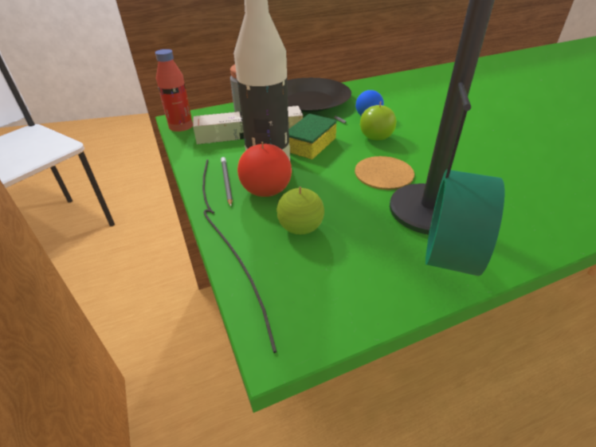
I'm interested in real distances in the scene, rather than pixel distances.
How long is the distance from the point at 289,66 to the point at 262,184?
781mm

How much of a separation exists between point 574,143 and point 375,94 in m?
0.38

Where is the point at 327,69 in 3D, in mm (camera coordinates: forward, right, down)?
(1255, 96, -508)

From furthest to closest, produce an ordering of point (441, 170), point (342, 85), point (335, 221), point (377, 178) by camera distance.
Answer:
point (342, 85) > point (377, 178) > point (335, 221) > point (441, 170)

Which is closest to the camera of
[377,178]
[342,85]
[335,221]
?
[335,221]

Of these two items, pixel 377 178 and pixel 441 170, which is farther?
pixel 377 178

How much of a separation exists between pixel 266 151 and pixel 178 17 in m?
0.68

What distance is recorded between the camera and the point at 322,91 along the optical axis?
2.974ft

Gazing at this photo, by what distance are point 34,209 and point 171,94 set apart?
5.962 feet

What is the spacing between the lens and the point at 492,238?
0.32 meters

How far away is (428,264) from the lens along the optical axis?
36.7 centimetres

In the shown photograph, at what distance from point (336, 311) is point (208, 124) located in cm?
45.2

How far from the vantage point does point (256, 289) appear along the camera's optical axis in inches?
17.73

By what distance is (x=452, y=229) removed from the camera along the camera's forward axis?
0.33 m

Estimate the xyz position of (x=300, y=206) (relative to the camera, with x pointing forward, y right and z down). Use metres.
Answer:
(0.487, 0.004, -0.021)

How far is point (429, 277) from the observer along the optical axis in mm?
463

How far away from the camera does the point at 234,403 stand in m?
1.25

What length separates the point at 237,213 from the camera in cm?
56.4

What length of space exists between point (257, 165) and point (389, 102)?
1.500ft

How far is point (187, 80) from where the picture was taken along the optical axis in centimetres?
109.9

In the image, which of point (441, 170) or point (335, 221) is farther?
point (335, 221)

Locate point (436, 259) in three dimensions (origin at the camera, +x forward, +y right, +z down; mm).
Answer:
(352, 128, 33)
